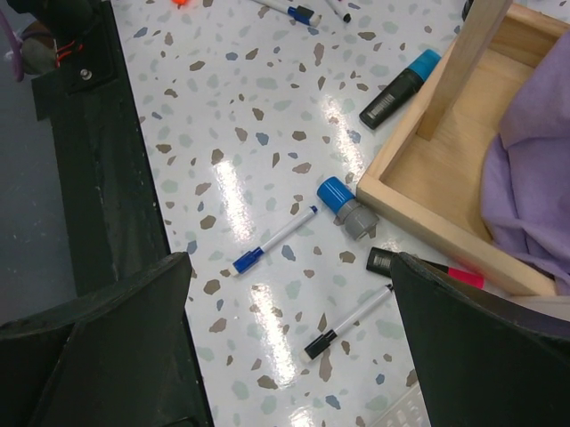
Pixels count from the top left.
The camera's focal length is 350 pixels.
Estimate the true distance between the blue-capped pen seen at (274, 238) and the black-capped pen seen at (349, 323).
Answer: 0.112 m.
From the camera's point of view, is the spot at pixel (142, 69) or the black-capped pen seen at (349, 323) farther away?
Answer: The spot at pixel (142, 69).
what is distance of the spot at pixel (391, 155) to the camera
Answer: 0.319 m.
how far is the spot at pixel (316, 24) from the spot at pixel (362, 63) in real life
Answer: 0.078 m.
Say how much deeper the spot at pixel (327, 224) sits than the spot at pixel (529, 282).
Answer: 0.089 m.
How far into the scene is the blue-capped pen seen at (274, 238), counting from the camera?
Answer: 0.367 m.
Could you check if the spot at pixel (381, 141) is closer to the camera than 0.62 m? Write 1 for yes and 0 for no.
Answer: 1
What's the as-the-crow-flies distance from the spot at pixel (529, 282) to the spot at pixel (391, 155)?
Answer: 0.154 m.
